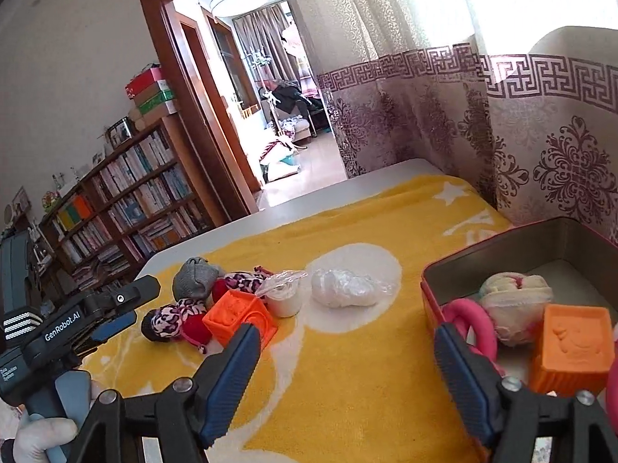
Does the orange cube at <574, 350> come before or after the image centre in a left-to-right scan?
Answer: after
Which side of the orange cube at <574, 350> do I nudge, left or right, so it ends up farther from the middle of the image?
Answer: left
